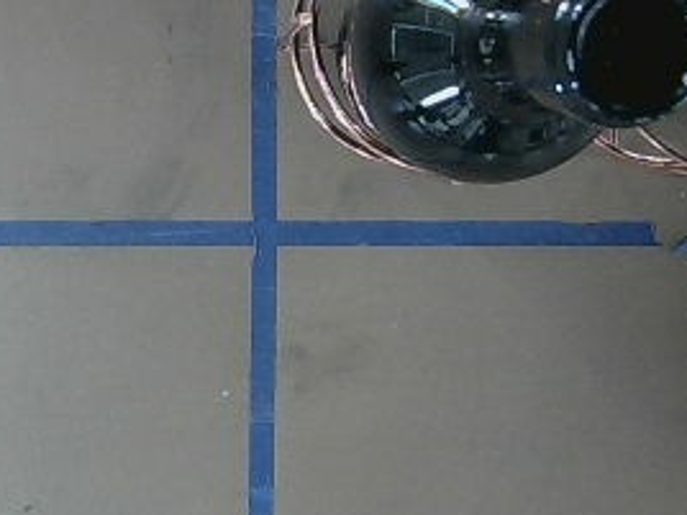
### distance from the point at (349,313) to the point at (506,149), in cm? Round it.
18 centimeters.

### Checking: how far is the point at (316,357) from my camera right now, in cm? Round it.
47 centimeters.

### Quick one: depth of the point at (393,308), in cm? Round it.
47 centimeters.

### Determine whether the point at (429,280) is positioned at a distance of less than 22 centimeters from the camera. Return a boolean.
False

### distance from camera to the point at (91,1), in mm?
444 millimeters.

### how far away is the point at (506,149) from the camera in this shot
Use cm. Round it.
30 centimeters.

